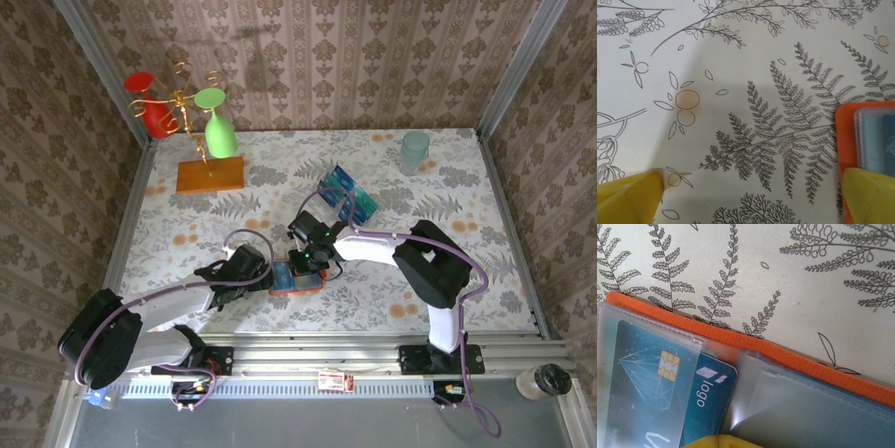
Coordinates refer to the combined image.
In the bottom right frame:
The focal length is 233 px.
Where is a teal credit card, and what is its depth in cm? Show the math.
Location: (708, 394)
Edge pixels: (689, 399), (726, 408)
Span in the image = sqrt((726 - 689)**2 + (408 - 399)**2) = 38 px
True span ~ 1.6 cm
Depth = focal length * true span / span in the image = 233 * 1.6 / 38 = 9.8 cm
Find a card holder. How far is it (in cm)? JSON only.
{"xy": [791, 360], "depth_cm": 7.9}
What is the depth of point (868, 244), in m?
0.07
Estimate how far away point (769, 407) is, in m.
0.08
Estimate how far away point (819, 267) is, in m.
0.07
